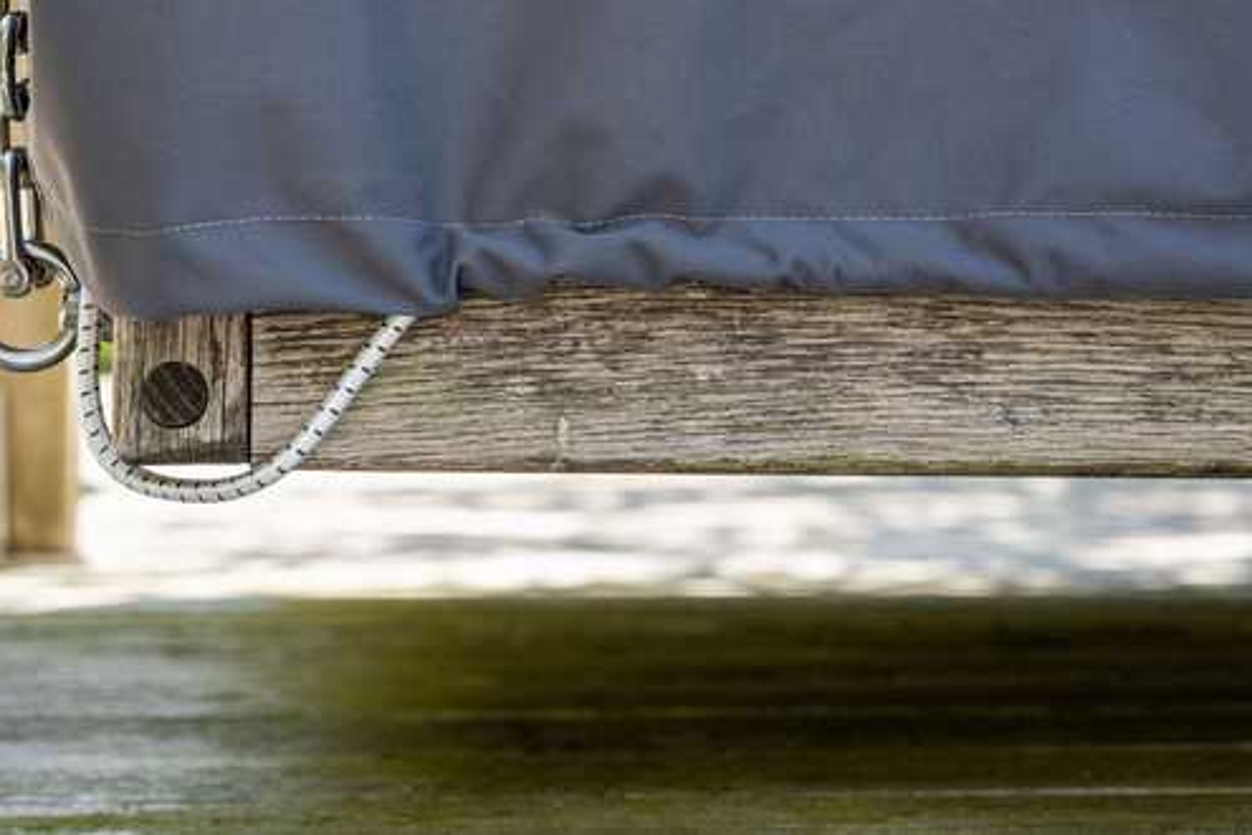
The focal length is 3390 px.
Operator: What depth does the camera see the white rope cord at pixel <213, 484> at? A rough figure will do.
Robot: The depth of the white rope cord at pixel <213, 484> is 143 cm.
